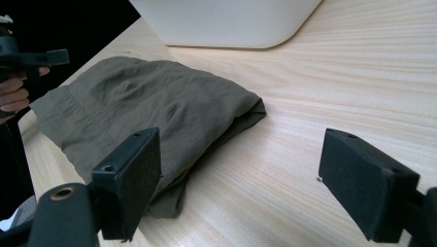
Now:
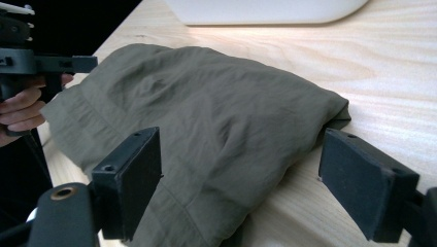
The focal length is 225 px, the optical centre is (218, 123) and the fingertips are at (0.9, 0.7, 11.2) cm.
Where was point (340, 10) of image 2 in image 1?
[276, 39]
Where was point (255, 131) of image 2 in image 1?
[190, 112]
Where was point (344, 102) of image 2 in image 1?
[258, 99]
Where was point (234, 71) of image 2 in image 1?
[188, 76]
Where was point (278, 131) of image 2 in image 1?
[206, 112]
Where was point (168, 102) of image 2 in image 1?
[138, 98]
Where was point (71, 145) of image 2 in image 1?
[55, 129]
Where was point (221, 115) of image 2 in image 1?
[171, 103]
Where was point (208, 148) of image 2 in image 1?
[158, 125]
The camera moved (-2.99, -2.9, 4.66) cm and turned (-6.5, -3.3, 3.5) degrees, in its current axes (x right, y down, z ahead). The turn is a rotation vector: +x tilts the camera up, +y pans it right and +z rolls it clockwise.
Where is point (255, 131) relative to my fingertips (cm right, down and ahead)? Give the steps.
Match in image 1: (190, 112)
Lens distortion: small
Without the rotation = (190, 112) rotated by (6.5, 3.3, -3.5) degrees = (201, 88)
Shift in x = 201 - 255 = -54 px
Pixels from centre = 201 - 218 = -17 px
Depth = (focal length × move right - pixels from centre × move ahead) / shift = (225 × (-2.99) - (-17) × 4.66) / (-54) = (-672.75 - (-79.22)) / (-54) = -593.53 / (-54) = 11.0 cm
Right of the camera = (x - centre x) × depth / focal length = (255 - 218) × 11.0 / 225 = 1.8 cm
Down from the camera = (y - centre y) × depth / focal length = (131 - 123) × 11.0 / 225 = 0.4 cm
Offset = (right, down, depth) - fingertips = (1.8, 0.4, 11.0) - (0.9, 0.7, 11.2) = (0.9, -0.3, -0.2) cm
If I closed now, would that point be between the fingertips? yes
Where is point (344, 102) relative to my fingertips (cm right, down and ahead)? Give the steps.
Match in image 1: (258, 99)
Lens distortion: small
Without the rotation = (258, 99) rotated by (6.5, 3.3, -3.5) degrees = (270, 69)
Shift in x = 270 - 344 = -74 px
Pixels from centre = 270 - 218 = 52 px
Depth = (focal length × move right - pixels from centre × move ahead) / shift = (225 × (-2.99) - 52 × 4.66) / (-74) = (-672.75 - 242.32) / (-74) = -915.07 / (-74) = 12.4 cm
Right of the camera = (x - centre x) × depth / focal length = (344 - 218) × 12.4 / 225 = 6.9 cm
Down from the camera = (y - centre y) × depth / focal length = (102 - 123) × 12.4 / 225 = -1.2 cm
Offset = (right, down, depth) - fingertips = (6.9, -1.2, 12.4) - (0.9, 0.7, 11.2) = (6.0, -1.9, 1.2) cm
If I closed now, would that point be between the fingertips? no
